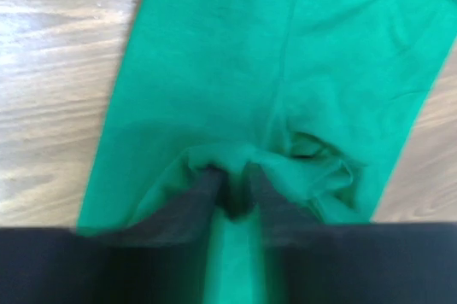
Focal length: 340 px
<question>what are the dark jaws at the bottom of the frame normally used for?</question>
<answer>They're used for gripping and holding objects.</answer>
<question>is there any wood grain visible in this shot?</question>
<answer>Yes, on the surface underneath.</answer>
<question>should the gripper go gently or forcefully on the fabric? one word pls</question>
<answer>Gently</answer>
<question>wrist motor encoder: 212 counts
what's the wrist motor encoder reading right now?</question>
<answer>The wrist motor encoder reads 212 counts.</answer>
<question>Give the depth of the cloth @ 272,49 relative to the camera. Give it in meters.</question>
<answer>0.211</answer>
